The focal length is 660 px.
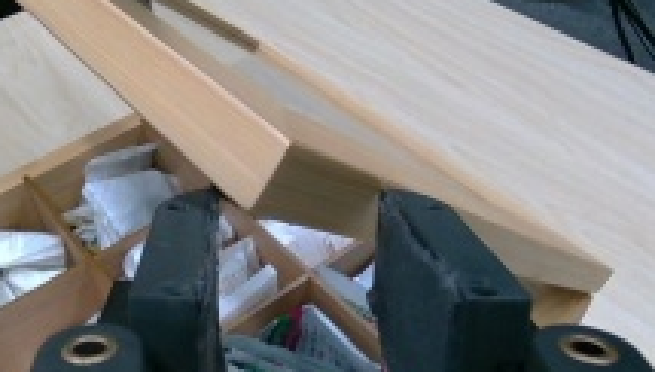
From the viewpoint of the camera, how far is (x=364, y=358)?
0.824ft

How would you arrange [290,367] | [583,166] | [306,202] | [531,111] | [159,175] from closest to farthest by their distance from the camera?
1. [306,202]
2. [290,367]
3. [159,175]
4. [583,166]
5. [531,111]

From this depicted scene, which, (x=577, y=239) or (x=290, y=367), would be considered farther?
(x=577, y=239)

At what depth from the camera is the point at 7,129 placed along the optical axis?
0.460 meters

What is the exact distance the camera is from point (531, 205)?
419 millimetres

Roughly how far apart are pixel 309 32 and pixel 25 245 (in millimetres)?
328

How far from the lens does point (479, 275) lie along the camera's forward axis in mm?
79

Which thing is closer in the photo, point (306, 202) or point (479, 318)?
point (479, 318)

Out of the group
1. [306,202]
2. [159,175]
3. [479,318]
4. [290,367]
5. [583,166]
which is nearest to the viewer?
[479,318]

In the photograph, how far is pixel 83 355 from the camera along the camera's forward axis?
2.56 inches

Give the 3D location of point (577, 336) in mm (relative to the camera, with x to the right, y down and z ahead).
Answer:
(26, 16, 75)

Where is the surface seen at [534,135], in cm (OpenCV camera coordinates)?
(13.6, -3.3, 46.6)

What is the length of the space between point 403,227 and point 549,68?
0.467 m

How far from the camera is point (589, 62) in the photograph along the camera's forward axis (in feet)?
1.740

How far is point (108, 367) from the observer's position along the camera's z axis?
63mm

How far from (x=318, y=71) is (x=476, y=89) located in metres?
0.117

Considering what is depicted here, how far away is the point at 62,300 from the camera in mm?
280

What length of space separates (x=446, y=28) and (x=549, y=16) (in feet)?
4.399

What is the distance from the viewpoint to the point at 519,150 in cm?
45.6

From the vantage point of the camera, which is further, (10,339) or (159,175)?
(159,175)

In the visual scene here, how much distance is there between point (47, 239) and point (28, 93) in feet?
0.782

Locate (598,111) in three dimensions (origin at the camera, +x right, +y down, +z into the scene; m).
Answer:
(0.185, -0.051, 0.487)

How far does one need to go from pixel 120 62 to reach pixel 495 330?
0.250 ft
